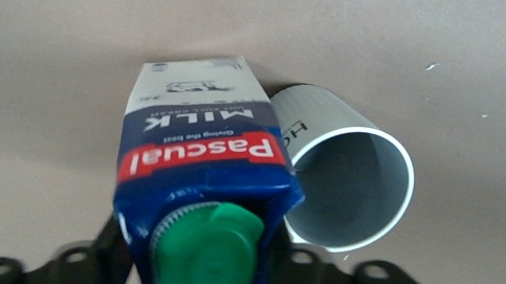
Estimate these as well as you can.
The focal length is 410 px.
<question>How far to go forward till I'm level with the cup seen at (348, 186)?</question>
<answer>11.1 cm</answer>
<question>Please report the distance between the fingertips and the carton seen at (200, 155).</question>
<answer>4.5 cm</answer>
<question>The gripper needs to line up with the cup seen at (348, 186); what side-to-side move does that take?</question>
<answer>right: 9.5 cm</answer>
